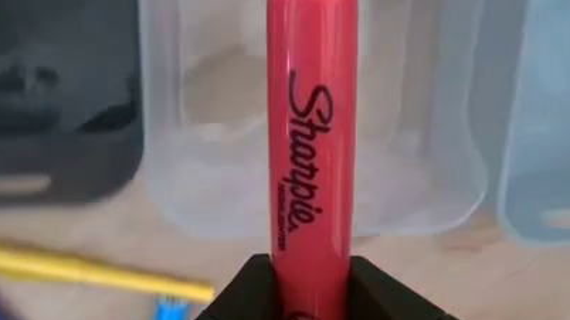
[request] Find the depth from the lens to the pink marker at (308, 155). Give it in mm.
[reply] 87
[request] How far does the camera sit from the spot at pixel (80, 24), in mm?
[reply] 224
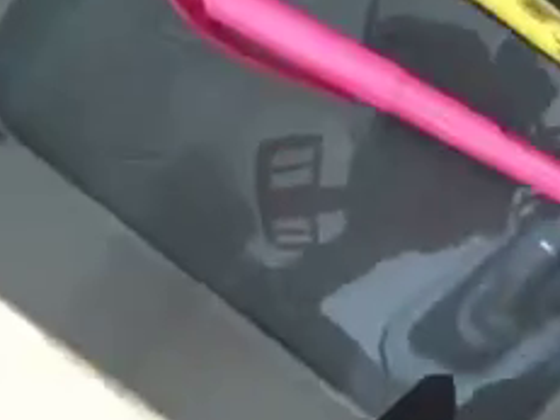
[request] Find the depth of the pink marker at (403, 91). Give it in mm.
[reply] 192
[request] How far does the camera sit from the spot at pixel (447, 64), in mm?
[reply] 202
